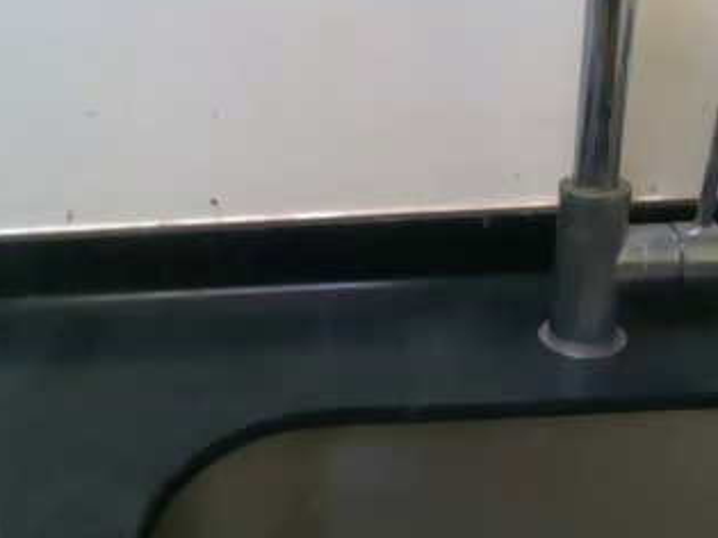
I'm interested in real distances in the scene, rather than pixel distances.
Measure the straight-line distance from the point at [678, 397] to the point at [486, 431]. 98 millimetres
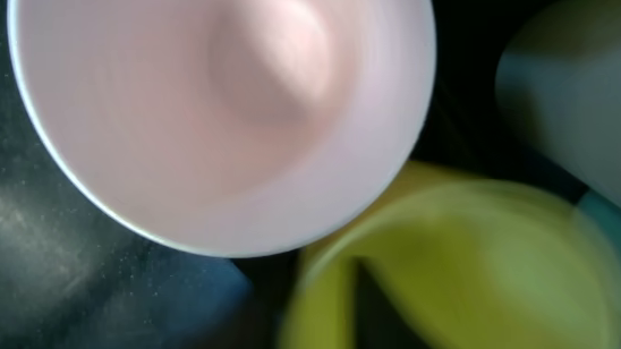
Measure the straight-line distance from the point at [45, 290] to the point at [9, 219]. 38 millimetres
